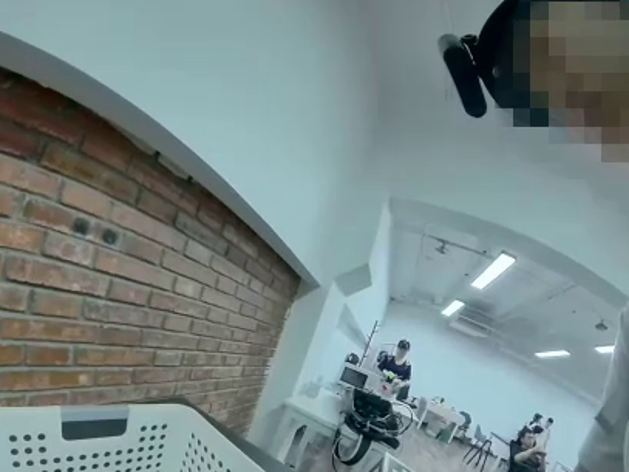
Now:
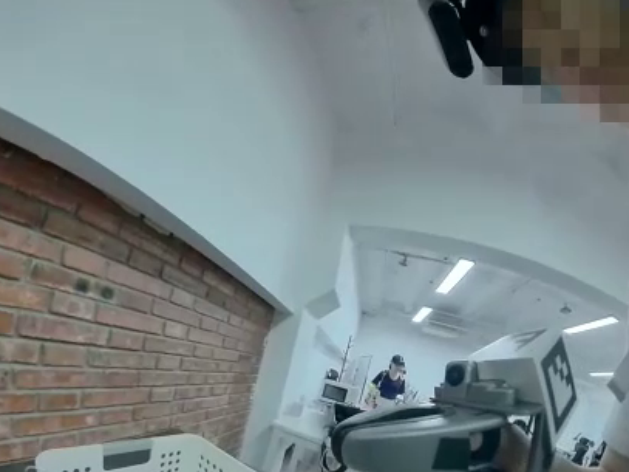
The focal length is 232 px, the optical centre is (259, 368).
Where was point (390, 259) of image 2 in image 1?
[426, 244]
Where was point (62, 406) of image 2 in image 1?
[52, 361]
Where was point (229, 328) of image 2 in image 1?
[248, 293]
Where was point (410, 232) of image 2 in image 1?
[455, 213]
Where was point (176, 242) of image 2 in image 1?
[195, 187]
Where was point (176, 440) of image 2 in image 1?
[162, 411]
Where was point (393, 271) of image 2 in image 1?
[428, 258]
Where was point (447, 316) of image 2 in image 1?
[478, 313]
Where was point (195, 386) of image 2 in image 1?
[206, 352]
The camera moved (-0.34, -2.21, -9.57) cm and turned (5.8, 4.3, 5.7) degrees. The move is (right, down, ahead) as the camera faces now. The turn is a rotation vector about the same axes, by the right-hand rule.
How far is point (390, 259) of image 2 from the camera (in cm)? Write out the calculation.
In image 1: (426, 244)
Lens distortion: too large to triangulate
Estimated depth ≈ 326.9 cm
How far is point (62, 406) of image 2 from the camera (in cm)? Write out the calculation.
In image 1: (52, 361)
Lens distortion: too large to triangulate
Estimated depth ≈ 49.5 cm
